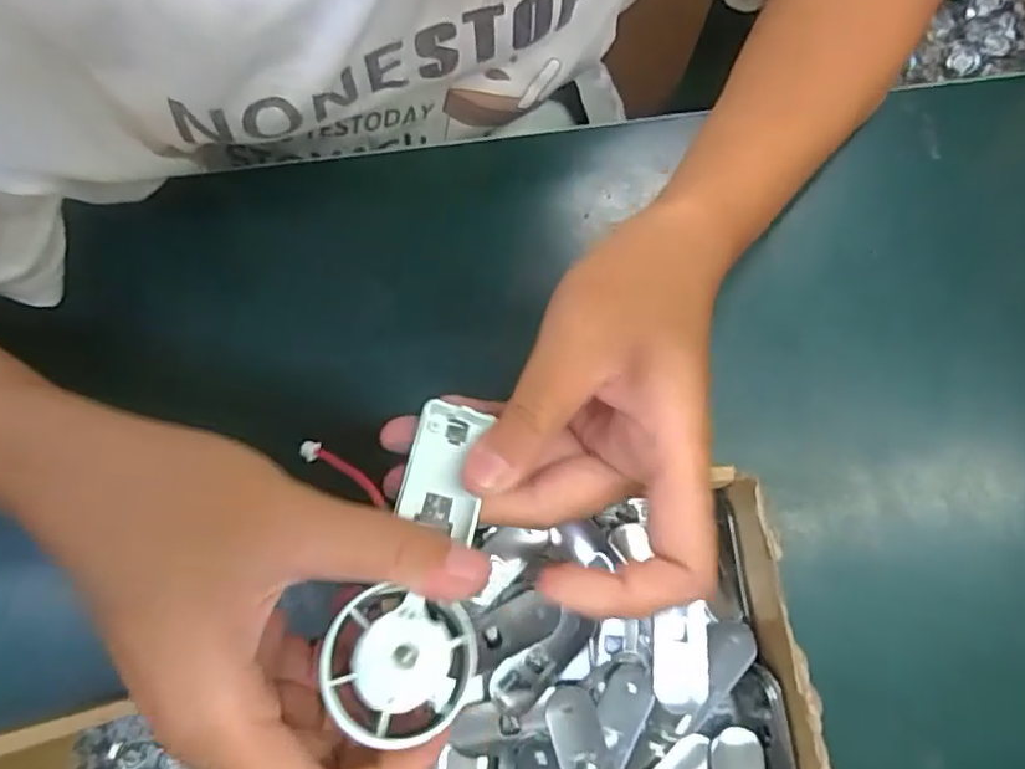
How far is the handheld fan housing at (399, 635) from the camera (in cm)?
20.1
